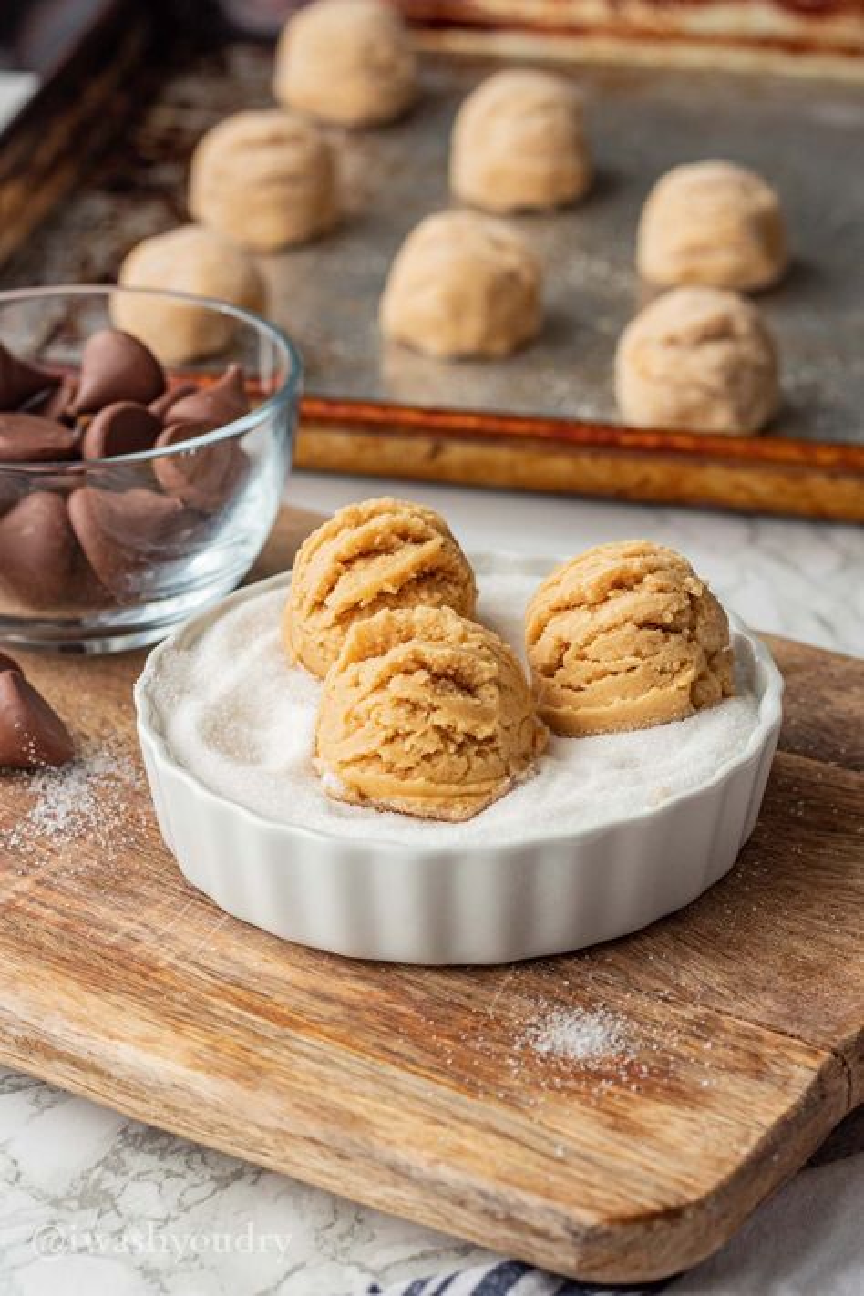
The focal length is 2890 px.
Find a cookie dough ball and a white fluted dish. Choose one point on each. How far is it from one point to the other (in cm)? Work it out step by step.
Cookie dough ball: pixel (425, 717), depth: about 53.2 cm
White fluted dish: pixel (469, 872), depth: about 52.6 cm
Offset in the image plane: about 2.9 cm
Depth offset = 53.2 - 52.6 = 0.6 cm
Total distance = sqrt(offset in the image plane^2 + depth offset^2) = sqrt(2.9^2 + 0.6^2) = 3.0 cm
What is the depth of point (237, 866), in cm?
54.2
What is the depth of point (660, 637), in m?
0.551
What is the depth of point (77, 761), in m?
0.604
